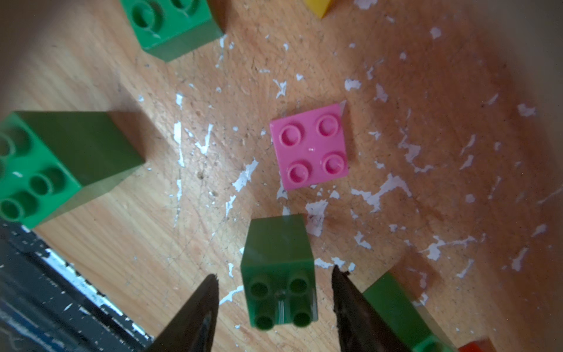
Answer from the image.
point <252, 272> camera depth - 8 cm.
viewer distance to the green brick at <276, 243> - 9 cm.
point-to-point distance point <296, 69>–the green brick at <276, 243> - 8 cm.
which nearer point <348, 329> or point <322, 59> - Point <348, 329>.
point-to-point distance point <250, 40>–point <322, 59> - 4 cm.
